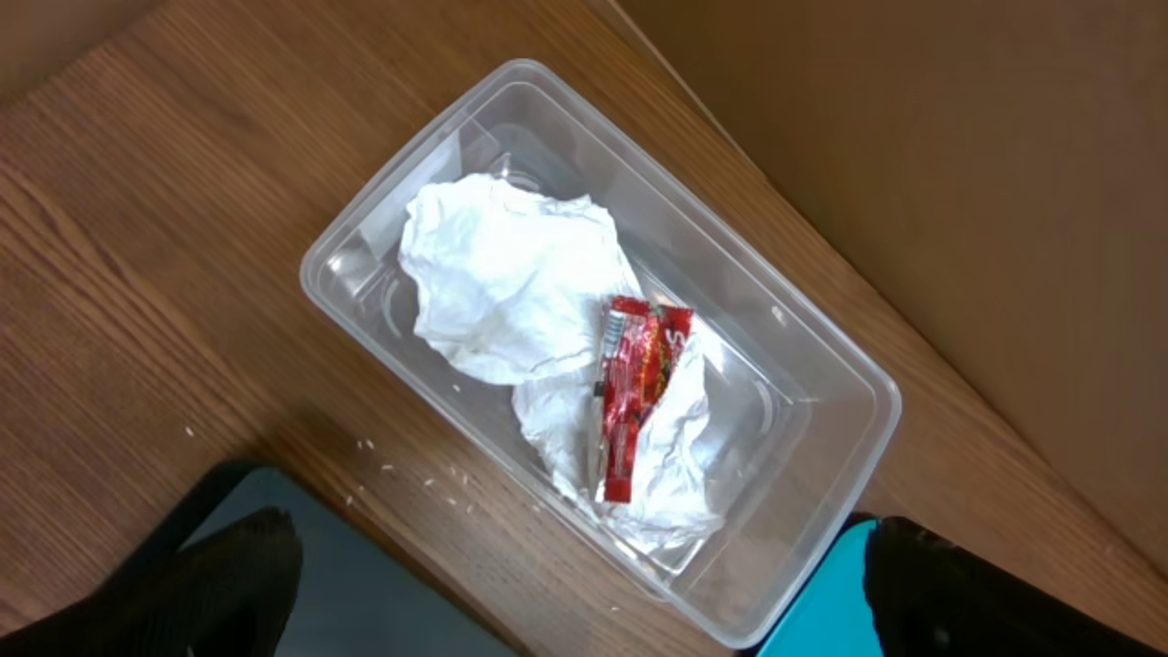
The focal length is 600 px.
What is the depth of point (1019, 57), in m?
0.30
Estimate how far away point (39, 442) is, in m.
0.35
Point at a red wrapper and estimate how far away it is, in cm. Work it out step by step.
Pixel: (646, 329)
Edges: (613, 500), (651, 305)
Apparent size = √((651 - 613)² + (500 - 305)²) = 199 px
Real size ≈ 13.1 cm
Distance from the camera = focal length × real size / apparent size = 600 × 13.1 / 199 = 39.5 cm
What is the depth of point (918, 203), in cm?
40.2
